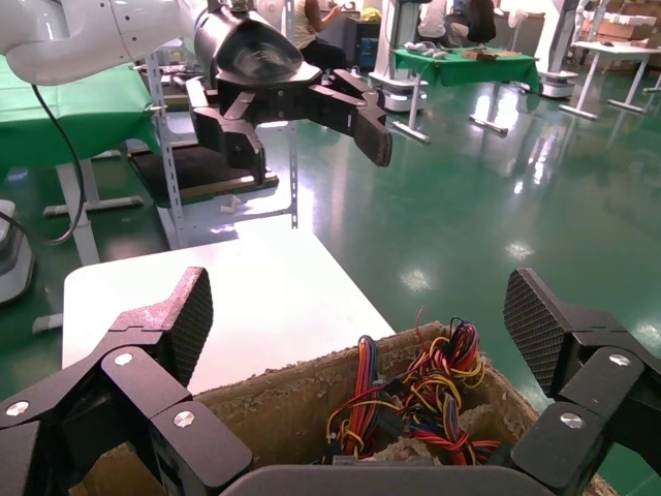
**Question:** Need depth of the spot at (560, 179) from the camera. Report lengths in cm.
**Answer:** Approximately 303.5 cm.

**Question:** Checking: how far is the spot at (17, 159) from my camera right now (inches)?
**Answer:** Approximately 49.9 in.

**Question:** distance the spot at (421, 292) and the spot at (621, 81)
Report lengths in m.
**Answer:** Approximately 5.088 m.

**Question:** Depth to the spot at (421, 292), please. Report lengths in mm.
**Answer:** Approximately 1959 mm.

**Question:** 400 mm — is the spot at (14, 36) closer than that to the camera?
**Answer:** No.

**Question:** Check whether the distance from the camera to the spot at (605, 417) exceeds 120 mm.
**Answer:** No.

